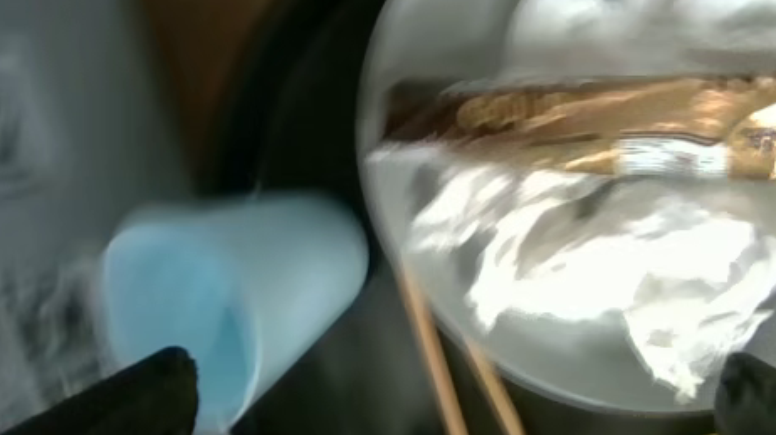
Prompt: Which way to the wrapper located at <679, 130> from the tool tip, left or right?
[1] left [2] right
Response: 2

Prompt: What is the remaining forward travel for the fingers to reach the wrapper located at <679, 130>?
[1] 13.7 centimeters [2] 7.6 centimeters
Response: 2

